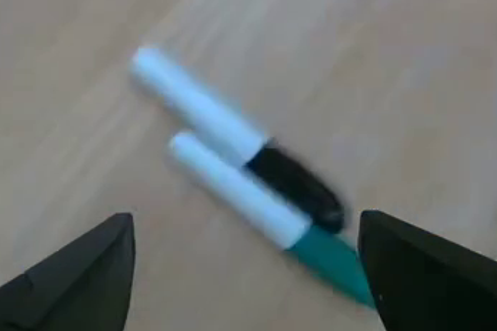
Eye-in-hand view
> Measure the gap from the fingertips to the marker at (244, 144). I need it in cm. Leave out the unit.
5.1
> Is the gripper pointing at the white barrel at (260, 206) tightly enough, meaning within 4 centimetres?
yes
